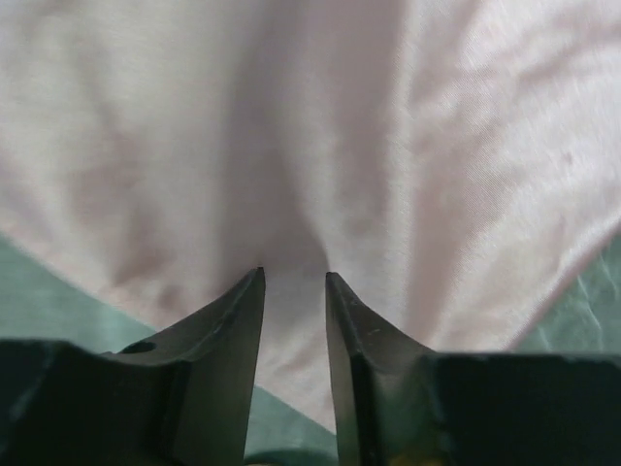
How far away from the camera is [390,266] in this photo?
16.4 centimetres

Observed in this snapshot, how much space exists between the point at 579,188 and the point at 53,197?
21.5 cm

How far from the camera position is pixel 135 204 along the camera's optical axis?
13.6 centimetres

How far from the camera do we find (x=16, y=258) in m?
0.135

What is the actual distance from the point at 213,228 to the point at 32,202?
62 mm

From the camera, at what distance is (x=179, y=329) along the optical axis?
88 mm

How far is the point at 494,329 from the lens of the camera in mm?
187

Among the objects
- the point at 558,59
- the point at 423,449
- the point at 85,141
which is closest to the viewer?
the point at 423,449

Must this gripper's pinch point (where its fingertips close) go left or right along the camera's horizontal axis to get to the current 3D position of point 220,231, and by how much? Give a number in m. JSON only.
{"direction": "left", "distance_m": 0.028}

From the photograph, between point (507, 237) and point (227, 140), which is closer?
point (227, 140)

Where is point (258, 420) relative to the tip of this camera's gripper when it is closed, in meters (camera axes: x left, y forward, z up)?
(0.018, 0.028, -0.069)

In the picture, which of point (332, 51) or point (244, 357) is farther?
point (332, 51)

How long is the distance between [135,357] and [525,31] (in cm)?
16.7

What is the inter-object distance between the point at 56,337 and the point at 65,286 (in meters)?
0.022

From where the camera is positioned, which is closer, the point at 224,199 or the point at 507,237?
the point at 224,199

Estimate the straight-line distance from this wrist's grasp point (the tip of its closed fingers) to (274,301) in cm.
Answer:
1.6

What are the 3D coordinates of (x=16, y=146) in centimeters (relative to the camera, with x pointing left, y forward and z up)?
(9.6, 12.3, 2.9)

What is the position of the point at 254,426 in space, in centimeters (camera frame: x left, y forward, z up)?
(2.6, 17.8, -9.0)

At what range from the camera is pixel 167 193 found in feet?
0.450

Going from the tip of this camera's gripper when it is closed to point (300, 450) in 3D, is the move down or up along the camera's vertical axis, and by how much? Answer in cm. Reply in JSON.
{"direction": "down", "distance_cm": 9.0}

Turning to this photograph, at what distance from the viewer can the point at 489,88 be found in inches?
5.77

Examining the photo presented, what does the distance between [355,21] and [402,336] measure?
107 mm

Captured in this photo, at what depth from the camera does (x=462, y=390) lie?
0.032 m

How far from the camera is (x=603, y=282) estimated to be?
0.191 meters

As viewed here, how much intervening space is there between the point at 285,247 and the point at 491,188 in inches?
3.58

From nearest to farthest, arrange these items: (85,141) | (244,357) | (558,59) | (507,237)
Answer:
(244,357), (85,141), (558,59), (507,237)

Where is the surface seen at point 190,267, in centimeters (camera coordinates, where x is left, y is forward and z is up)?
(4.6, 14.8, -1.2)
